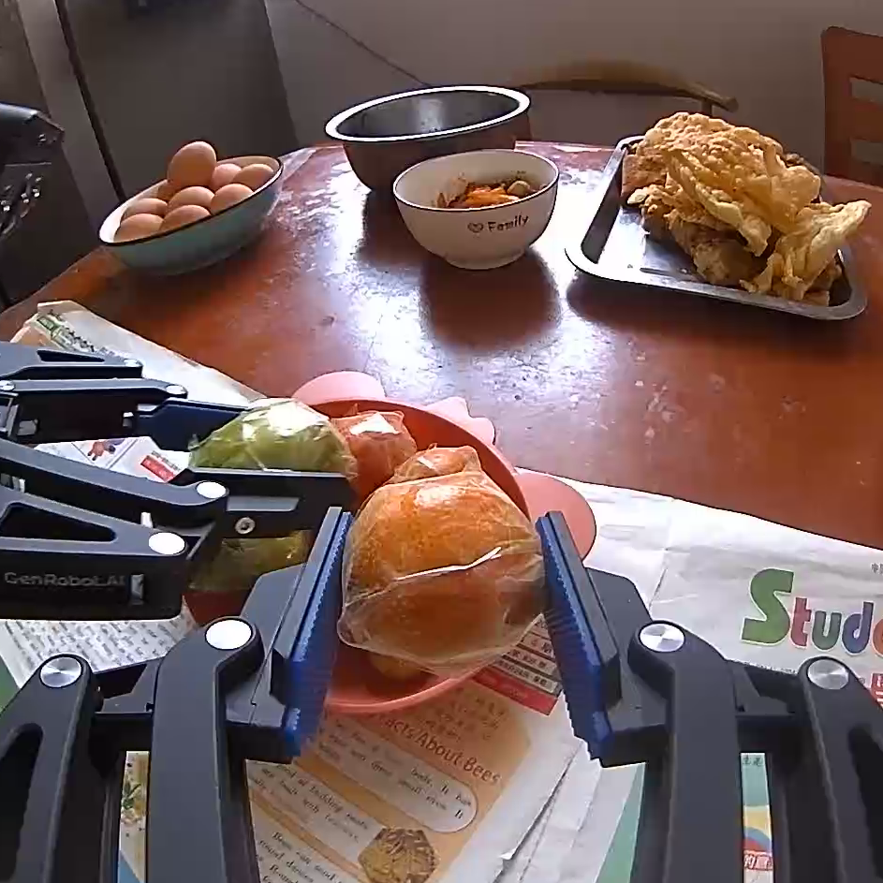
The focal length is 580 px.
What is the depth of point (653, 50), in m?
0.95
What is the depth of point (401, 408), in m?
0.26
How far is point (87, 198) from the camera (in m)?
0.74
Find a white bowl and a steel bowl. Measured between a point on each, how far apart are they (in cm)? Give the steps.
White bowl: pixel (478, 239), depth ≈ 35.5 cm
Steel bowl: pixel (489, 125), depth ≈ 42.9 cm
Offset in the image plane ≈ 11.9 cm
Depth offset = 42.9 − 35.5 = 7.4 cm
Straight-line distance = √(offset in the image plane² + depth offset²) = √(11.9² + 7.4²) = 14.0 cm
